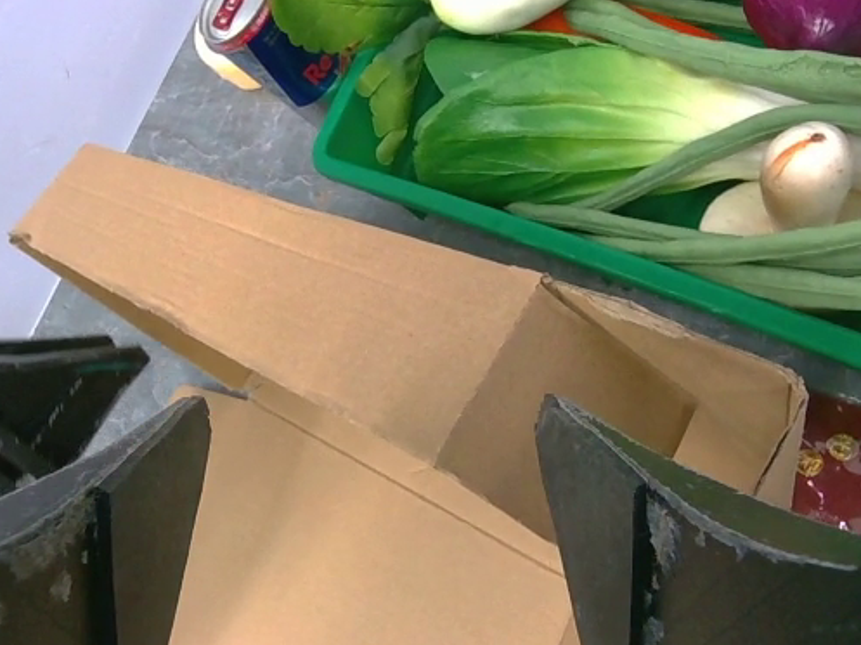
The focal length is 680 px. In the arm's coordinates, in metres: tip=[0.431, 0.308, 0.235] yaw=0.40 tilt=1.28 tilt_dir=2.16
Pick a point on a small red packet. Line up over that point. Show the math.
Small red packet: pixel (851, 439)
Going straight down, the gripper lands at: (423, 430)
Gap right in the image ~ 0.101 m
Gap up in the image ~ 0.015 m
Image right, in the arm's axes = (cos(yaw), sin(yaw)) = (cos(0.40), sin(0.40)) = (0.921, 0.389)
Image up, in the arm's axes = (-sin(yaw), cos(yaw)) = (-0.389, 0.921)
Move = gap right * image right + gap up * image up = 0.101 * (0.921, 0.389) + 0.015 * (-0.389, 0.921) = (0.087, 0.053) m
New position = tip + move = (0.431, 0.308) + (0.087, 0.053) = (0.518, 0.361) m
Length of the move = sqrt(0.087**2 + 0.053**2) = 0.102 m
Lined up already (within 0.02 m)? 0.102 >= 0.02, so no
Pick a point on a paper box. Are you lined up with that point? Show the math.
Paper box: pixel (376, 597)
Going straight down, the gripper lands at: (423, 430)
Gap right in the image ~ -0.135 m
Gap up in the image ~ -0.047 m
Image right, in the arm's axes = (cos(yaw), sin(yaw)) = (cos(0.40), sin(0.40)) = (0.921, 0.389)
Image up, in the arm's axes = (-sin(yaw), cos(yaw)) = (-0.389, 0.921)
Move = gap right * image right + gap up * image up = -0.135 * (0.921, 0.389) + (-0.047) * (-0.389, 0.921) = (-0.106, -0.096) m
New position = tip + move = (0.431, 0.308) + (-0.106, -0.096) = (0.325, 0.212) m
Length of the move = sqrt((-0.106)**2 + (-0.096)**2) = 0.143 m
Lined up (within 0.02 m)? 0.143 >= 0.02, so no
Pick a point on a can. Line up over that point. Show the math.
Can: pixel (238, 28)
Going straight down, the gripper lands at: (423, 430)
Gap right in the image ~ -0.130 m
Gap up in the image ~ 0.239 m
Image right, in the arm's axes = (cos(yaw), sin(yaw)) = (cos(0.40), sin(0.40)) = (0.921, 0.389)
Image up, in the arm's axes = (-sin(yaw), cos(yaw)) = (-0.389, 0.921)
Move = gap right * image right + gap up * image up = -0.130 * (0.921, 0.389) + 0.239 * (-0.389, 0.921) = (-0.213, 0.170) m
New position = tip + move = (0.431, 0.308) + (-0.213, 0.170) = (0.218, 0.478) m
Length of the move = sqrt((-0.213)**2 + 0.170**2) = 0.273 m
Lined up already (within 0.02 m)? 0.273 >= 0.02, so no
